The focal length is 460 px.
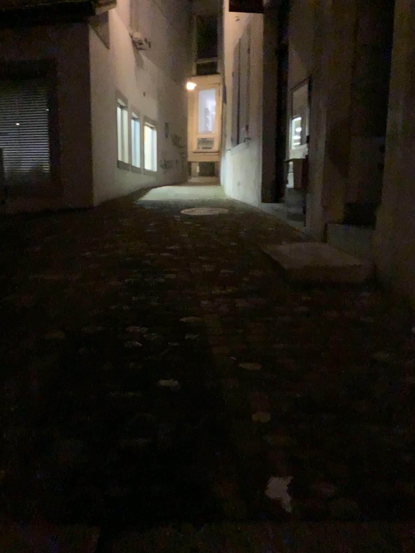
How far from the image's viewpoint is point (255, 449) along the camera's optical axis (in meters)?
1.66

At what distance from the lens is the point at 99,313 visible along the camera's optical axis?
108 inches

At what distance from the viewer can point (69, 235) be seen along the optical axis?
4676mm

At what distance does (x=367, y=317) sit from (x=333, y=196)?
2.03 m

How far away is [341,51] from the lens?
4.24 m

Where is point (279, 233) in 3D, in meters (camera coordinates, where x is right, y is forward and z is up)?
(0.77, 4.95, 0.40)

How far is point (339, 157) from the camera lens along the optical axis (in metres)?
4.39

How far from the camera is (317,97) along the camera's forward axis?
4477 millimetres

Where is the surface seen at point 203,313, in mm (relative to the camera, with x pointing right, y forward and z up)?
(-21, 2799, -260)

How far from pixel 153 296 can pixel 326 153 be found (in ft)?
8.01

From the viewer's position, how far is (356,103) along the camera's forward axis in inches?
168

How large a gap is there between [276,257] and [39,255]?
79.2 inches

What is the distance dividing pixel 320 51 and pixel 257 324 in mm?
3042

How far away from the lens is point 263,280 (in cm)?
335

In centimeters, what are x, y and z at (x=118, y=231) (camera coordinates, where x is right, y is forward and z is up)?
(-94, 493, 42)

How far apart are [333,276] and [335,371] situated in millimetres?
1165

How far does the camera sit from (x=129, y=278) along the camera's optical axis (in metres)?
3.36

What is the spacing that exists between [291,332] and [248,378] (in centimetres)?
54
